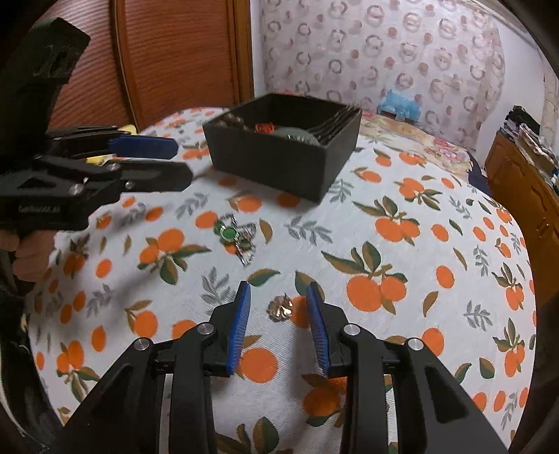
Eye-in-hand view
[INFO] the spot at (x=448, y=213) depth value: 17.8 cm
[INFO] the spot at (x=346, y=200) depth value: 18.8 cm
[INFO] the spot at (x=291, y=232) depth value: 16.7 cm
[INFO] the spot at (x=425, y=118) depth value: 137.6 cm
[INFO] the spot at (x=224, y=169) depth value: 21.9 cm
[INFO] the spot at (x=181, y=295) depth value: 13.5 cm
